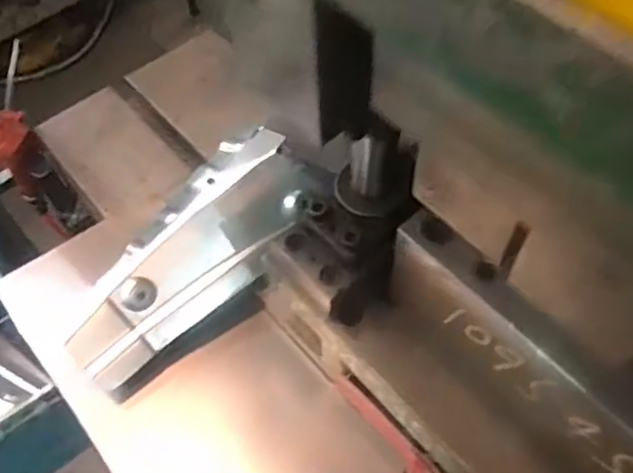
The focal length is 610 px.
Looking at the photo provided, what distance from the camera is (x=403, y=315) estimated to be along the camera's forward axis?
0.464m

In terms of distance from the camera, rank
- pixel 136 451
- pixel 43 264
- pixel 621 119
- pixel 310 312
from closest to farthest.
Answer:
pixel 621 119 → pixel 310 312 → pixel 136 451 → pixel 43 264

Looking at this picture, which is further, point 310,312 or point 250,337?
point 250,337

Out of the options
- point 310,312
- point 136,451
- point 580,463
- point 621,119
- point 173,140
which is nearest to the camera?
point 621,119

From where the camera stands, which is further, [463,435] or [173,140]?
[173,140]

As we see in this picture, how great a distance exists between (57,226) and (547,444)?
2.493 ft

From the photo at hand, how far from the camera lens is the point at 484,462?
0.426m

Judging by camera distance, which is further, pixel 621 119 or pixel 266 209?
pixel 266 209

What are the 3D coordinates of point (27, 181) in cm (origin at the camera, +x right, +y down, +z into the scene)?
(-41.3, -7.9, 86.8)

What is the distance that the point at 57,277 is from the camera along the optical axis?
0.669 m

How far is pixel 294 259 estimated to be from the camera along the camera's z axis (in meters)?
0.475

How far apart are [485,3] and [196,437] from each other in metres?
0.528

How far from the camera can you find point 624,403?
1.118ft

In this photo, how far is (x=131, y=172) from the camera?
0.737 metres

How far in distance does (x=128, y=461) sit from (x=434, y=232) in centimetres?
37.1

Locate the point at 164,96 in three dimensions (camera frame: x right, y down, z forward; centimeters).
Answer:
(-21.3, -19.6, 85.0)

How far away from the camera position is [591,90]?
0.491 feet

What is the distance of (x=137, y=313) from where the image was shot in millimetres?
577

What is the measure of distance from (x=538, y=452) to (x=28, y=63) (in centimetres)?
274.2

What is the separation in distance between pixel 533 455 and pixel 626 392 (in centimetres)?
9.9

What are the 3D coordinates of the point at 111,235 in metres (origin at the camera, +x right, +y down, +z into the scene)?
(-0.232, -0.002, 0.689)

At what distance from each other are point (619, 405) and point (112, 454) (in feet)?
1.431

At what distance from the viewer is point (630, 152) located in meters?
0.152
